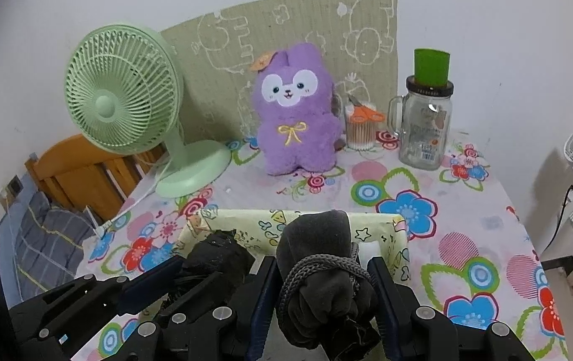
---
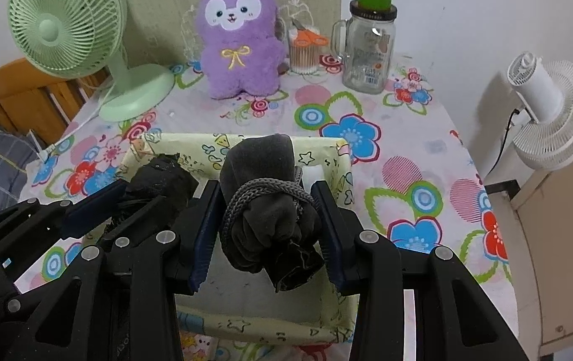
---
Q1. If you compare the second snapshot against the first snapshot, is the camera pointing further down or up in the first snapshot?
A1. up

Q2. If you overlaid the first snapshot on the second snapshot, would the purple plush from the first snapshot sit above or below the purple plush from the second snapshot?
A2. below

